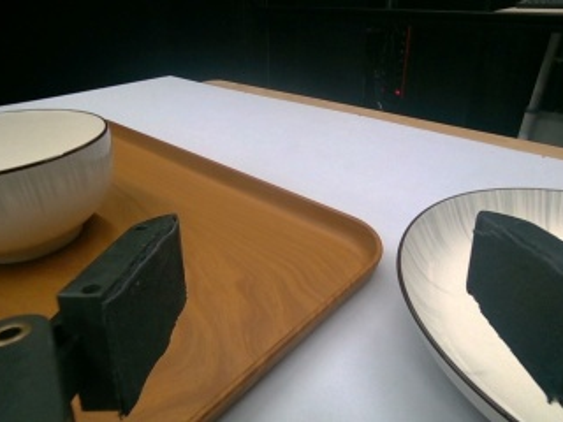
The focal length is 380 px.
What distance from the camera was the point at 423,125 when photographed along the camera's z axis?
481 millimetres

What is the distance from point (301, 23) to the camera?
1509mm

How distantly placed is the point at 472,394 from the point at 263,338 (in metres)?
0.083

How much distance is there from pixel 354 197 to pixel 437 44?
5.913 ft

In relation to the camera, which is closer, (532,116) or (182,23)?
(182,23)

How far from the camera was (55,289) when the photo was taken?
196 mm

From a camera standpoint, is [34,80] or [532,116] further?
[532,116]

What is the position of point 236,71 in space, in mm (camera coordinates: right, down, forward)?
(-176, -552, 1512)

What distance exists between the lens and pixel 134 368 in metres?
0.070

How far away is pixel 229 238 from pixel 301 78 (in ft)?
4.917

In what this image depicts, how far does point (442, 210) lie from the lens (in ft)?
0.678

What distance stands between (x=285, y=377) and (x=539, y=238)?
0.109 meters

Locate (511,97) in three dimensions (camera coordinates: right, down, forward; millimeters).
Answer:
(983, -485, 1597)

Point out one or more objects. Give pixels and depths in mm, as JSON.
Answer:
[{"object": "white plate", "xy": [447, 276], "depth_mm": 189}, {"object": "wooden tray", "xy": [273, 255], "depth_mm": 217}, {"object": "white ribbed bowl", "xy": [7, 180], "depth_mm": 173}]

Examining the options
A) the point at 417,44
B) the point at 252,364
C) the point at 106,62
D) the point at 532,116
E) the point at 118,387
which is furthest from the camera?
the point at 417,44

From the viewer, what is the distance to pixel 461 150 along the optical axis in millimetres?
360

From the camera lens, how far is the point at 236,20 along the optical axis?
144.7 cm

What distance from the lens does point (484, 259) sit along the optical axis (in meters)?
0.090
